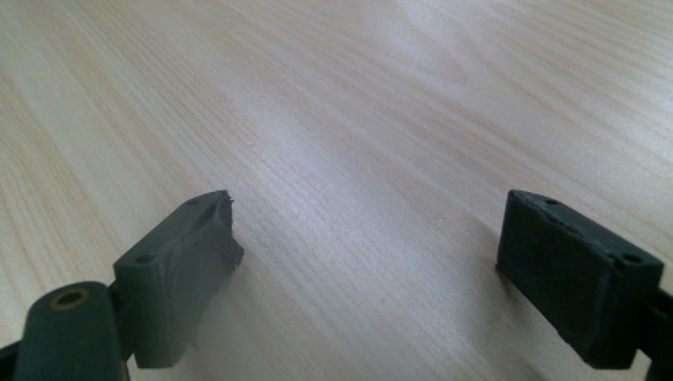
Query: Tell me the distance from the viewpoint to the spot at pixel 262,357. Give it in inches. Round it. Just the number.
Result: 4
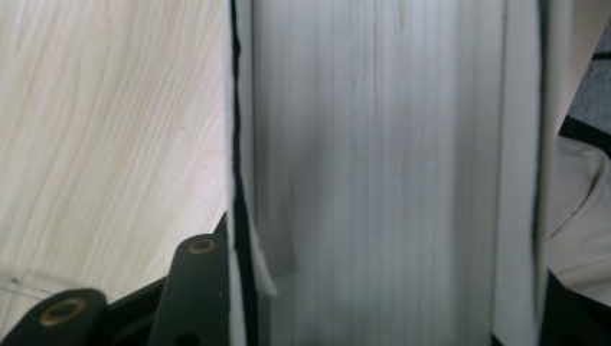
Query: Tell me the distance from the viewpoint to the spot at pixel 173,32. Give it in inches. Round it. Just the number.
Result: 10
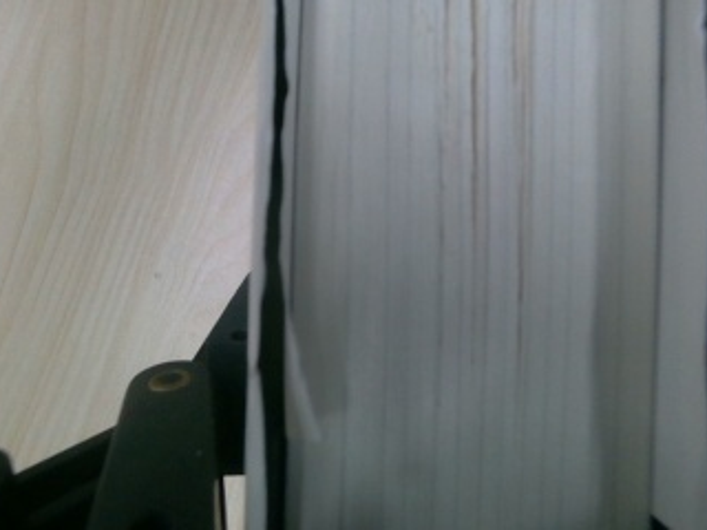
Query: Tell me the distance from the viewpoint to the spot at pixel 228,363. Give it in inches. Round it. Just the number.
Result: 3
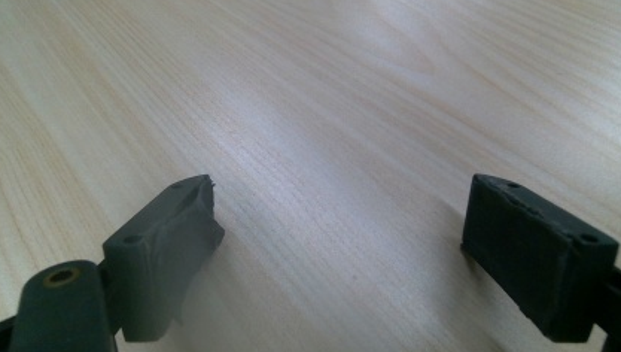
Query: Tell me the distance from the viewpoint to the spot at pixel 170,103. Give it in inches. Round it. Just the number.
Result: 5
